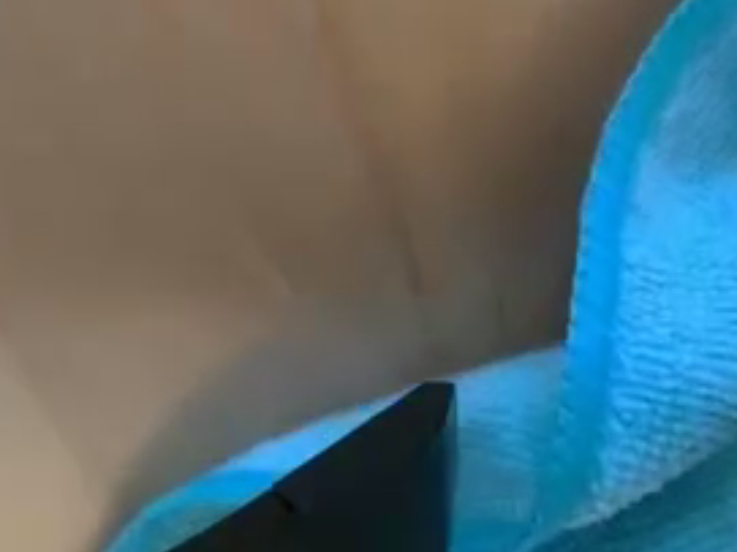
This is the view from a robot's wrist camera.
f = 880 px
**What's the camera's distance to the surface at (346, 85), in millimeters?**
107mm from the camera.

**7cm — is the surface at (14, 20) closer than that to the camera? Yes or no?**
no

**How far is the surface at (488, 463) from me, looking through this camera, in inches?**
It's roughly 4.4in from the lens.

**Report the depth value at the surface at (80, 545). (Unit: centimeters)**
Estimated at 12.6cm.

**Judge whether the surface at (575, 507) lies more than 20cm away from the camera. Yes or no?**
no

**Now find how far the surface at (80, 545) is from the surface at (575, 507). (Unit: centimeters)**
roughly 6.6cm

